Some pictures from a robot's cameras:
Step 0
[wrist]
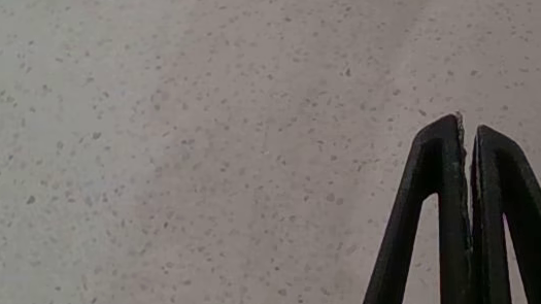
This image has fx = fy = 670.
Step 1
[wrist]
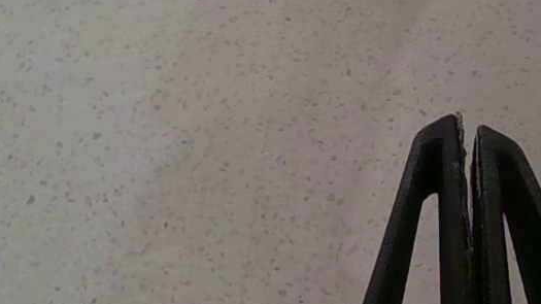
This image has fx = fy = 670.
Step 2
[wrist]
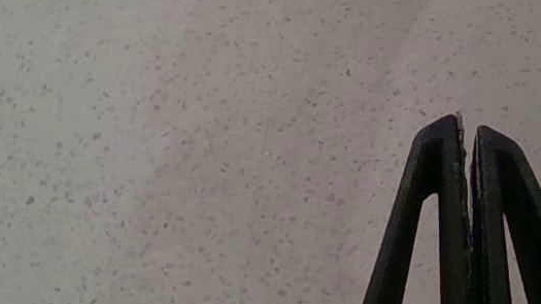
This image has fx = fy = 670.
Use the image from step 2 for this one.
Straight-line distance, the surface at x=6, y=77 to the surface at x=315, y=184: 20.1 cm.
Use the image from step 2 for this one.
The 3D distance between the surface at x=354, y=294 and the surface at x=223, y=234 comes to 7.3 cm.
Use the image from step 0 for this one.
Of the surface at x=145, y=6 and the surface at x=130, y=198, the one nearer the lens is the surface at x=130, y=198.
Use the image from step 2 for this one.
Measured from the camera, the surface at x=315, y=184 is 34.2 cm away.
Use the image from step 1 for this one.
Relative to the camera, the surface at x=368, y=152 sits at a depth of 34.7 cm.
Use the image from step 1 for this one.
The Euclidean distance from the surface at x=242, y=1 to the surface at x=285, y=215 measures 15.5 cm.
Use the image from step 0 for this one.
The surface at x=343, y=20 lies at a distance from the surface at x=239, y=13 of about 6.4 cm.
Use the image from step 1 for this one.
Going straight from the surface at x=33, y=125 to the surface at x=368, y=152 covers 18.8 cm.
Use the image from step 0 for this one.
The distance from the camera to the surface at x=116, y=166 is 37.3 cm.
